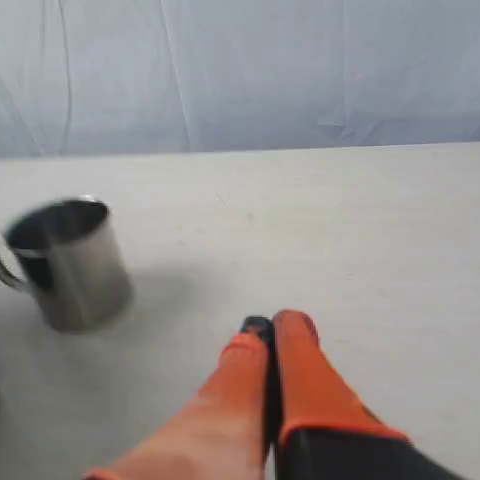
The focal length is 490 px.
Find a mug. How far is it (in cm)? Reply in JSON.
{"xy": [66, 262], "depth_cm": 38.4}
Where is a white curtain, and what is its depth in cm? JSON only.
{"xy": [278, 70], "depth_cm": 73.2}
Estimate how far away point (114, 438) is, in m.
0.328
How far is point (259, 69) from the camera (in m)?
0.733
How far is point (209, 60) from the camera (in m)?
0.732
